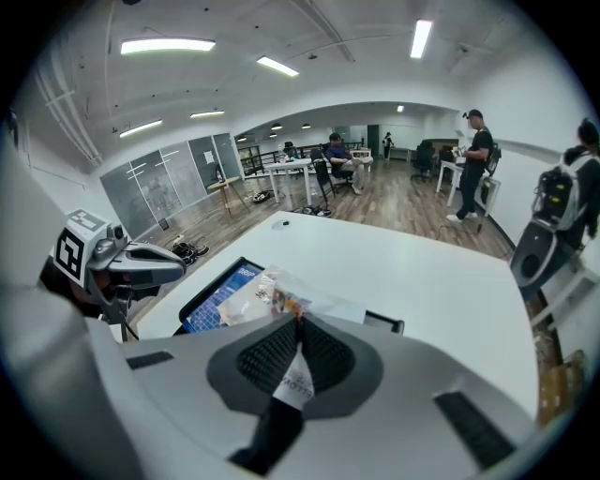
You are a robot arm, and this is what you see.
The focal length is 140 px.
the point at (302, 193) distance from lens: 299.9 centimetres
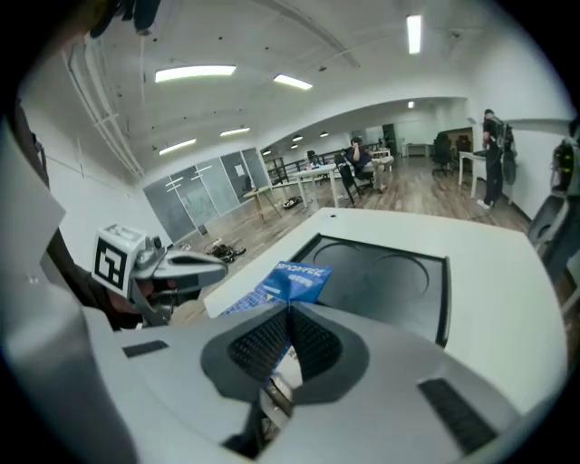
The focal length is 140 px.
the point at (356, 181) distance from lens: 274.7 centimetres
